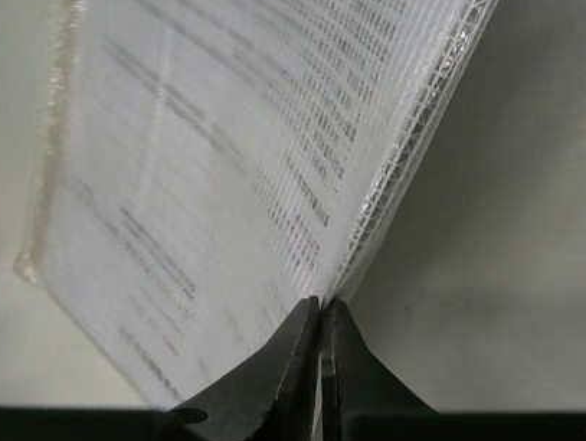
Along the camera's viewing axis, the spot at pixel (285, 79) is 0.200 m out.
From where the picture was taken, the spot at pixel (493, 350) is about 0.173 m away.
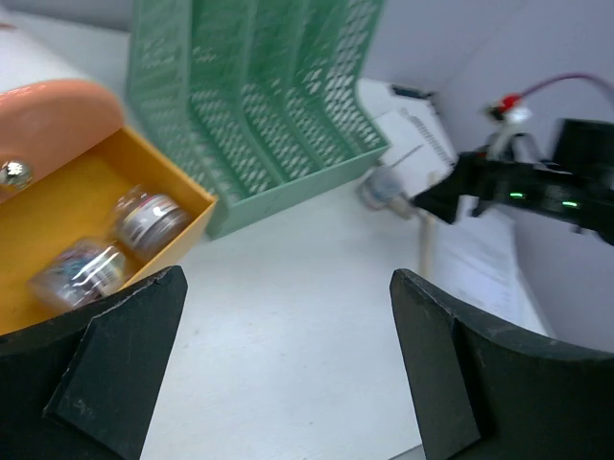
Along the camera's viewing axis, the spot at pixel (287, 232) is 0.567 m out.
From where the picture was taken, the spot at pixel (59, 32) is about 0.551 m away.
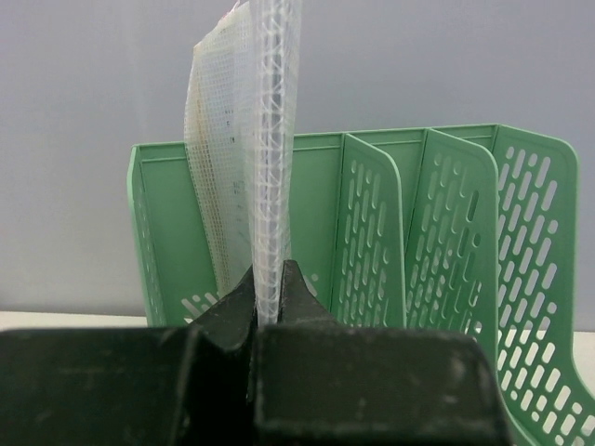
Along the camera's viewing axis, the spot at pixel (555, 94) is 0.353 m out.
From where the picture was taken, the spot at pixel (19, 235) is about 0.446 m away.
